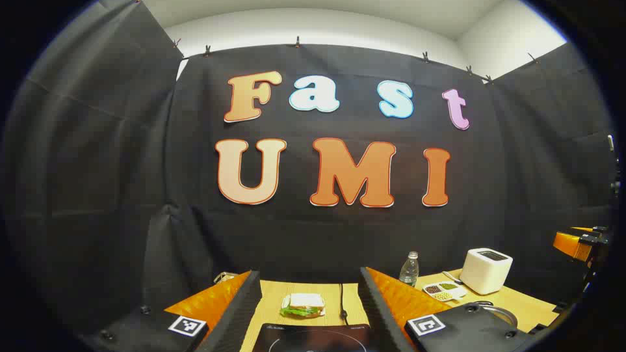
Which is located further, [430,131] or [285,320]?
[430,131]

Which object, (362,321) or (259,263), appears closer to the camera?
(362,321)

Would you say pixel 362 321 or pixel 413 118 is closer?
pixel 362 321

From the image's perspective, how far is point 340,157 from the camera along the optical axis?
842 mm

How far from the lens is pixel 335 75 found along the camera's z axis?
0.925 m

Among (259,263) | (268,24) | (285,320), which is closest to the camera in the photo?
(285,320)

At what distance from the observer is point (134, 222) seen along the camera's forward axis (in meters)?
0.568

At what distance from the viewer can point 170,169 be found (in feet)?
2.637

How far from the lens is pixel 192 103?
0.880 meters

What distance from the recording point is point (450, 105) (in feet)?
2.982

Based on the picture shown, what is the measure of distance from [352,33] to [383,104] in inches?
26.36

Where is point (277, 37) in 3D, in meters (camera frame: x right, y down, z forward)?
(-0.206, -0.972, 1.001)

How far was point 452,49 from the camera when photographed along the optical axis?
1045mm

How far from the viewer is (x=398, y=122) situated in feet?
2.882

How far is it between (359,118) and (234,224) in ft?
2.463

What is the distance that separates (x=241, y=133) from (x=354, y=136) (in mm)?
498

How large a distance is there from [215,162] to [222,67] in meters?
0.620

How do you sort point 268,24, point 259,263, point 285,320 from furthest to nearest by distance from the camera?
1. point 268,24
2. point 259,263
3. point 285,320

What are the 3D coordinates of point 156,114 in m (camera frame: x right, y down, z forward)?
(-0.744, -0.339, 0.746)

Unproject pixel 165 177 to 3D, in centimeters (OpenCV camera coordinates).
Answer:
(-68.4, 0.3, 79.2)

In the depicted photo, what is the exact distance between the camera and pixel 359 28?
3.372ft

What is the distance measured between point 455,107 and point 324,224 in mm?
1014

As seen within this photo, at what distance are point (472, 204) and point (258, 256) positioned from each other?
42.67 inches
